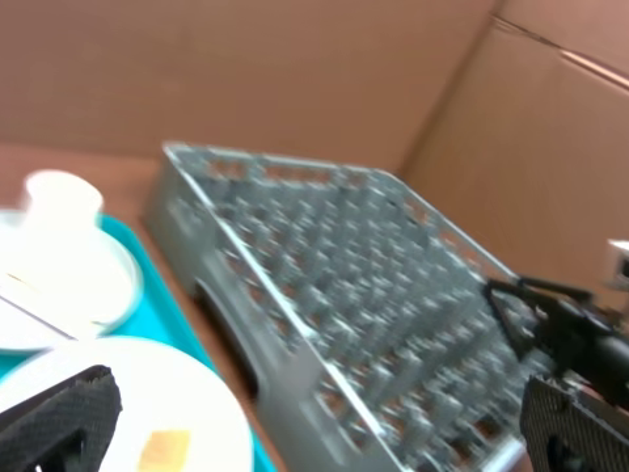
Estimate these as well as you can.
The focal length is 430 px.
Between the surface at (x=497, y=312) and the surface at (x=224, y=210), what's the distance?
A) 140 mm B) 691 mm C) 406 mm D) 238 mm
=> C
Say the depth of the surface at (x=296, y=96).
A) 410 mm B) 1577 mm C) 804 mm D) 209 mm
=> C
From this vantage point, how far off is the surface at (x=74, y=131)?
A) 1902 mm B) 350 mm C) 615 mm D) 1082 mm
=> C
